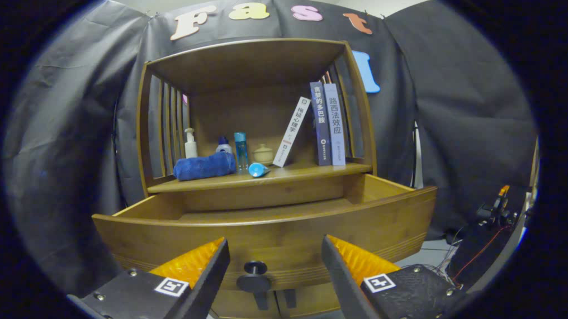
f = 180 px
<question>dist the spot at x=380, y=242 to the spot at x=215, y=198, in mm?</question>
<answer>418 millimeters</answer>
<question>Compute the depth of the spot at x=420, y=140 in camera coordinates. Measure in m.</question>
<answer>0.894 meters</answer>
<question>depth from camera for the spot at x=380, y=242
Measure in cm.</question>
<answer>17.2 centimeters</answer>
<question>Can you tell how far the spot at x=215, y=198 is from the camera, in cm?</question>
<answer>46.2 centimeters</answer>
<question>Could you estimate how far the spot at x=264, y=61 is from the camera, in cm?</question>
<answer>48.4 centimeters</answer>
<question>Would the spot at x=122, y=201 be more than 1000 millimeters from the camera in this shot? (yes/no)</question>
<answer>No</answer>
